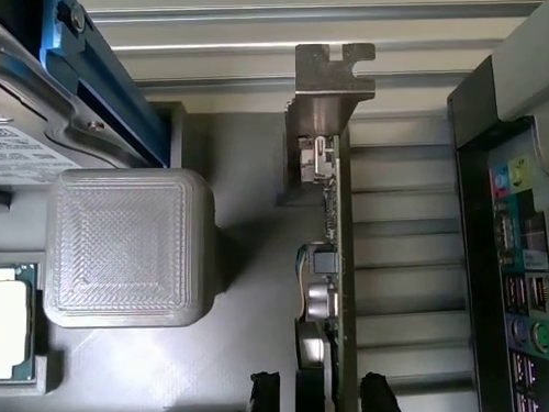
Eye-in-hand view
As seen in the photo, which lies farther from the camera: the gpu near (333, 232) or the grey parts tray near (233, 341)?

grey parts tray

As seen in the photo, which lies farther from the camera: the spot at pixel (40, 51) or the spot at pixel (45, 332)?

spot at pixel (45, 332)

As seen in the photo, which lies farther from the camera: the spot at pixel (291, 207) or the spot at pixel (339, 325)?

spot at pixel (291, 207)

